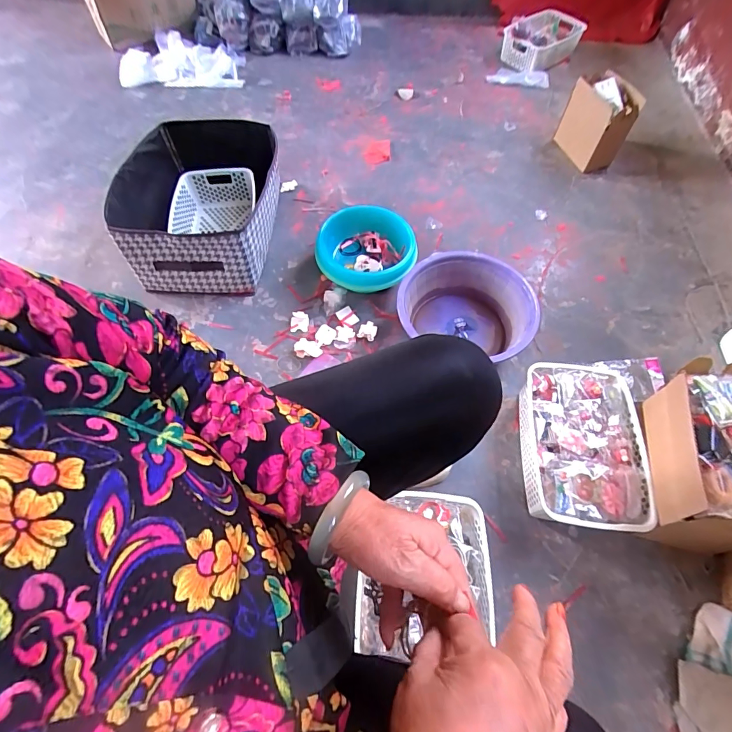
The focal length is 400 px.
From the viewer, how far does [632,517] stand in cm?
67.3

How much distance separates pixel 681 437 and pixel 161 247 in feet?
3.485

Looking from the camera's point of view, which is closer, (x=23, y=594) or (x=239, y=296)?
(x=23, y=594)

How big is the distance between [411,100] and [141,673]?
164.7 cm

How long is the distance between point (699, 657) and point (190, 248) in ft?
3.929

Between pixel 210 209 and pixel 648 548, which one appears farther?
pixel 210 209

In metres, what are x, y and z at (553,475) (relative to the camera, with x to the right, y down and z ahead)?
(0.322, 0.187, 0.693)

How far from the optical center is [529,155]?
122.1 cm

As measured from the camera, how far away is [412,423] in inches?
15.10

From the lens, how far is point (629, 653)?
65.8 cm

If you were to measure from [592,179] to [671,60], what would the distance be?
0.768 meters

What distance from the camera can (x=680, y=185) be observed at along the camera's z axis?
1184 mm

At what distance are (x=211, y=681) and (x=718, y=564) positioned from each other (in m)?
0.873

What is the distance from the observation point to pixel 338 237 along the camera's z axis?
98.8 centimetres

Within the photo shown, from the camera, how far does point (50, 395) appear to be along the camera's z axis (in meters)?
0.176

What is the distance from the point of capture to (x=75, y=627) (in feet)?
0.470

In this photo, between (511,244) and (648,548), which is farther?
(511,244)

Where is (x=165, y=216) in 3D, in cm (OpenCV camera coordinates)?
(-57.8, -43.1, 116.0)

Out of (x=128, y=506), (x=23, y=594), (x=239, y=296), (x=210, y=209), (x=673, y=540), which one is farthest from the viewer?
(x=210, y=209)

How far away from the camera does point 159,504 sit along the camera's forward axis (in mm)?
190

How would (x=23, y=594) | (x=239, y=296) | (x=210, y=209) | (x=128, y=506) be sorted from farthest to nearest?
(x=210, y=209)
(x=239, y=296)
(x=128, y=506)
(x=23, y=594)

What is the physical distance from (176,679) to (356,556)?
13.1 cm

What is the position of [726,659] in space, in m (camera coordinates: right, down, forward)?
(0.547, 0.446, 0.618)
